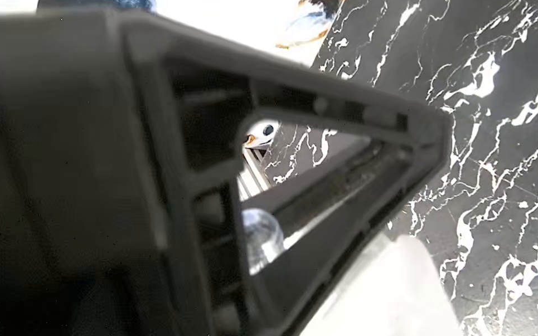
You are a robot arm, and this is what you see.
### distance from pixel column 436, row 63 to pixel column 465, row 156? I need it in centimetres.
Estimated: 9.9cm.

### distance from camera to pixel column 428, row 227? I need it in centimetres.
It's about 36.6cm away.

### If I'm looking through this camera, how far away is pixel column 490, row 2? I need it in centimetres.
It's 33.5cm away.

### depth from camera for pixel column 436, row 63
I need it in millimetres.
Depth: 376mm.

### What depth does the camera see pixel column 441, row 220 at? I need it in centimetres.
Estimated at 35.6cm.

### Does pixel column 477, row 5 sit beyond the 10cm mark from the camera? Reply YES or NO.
YES

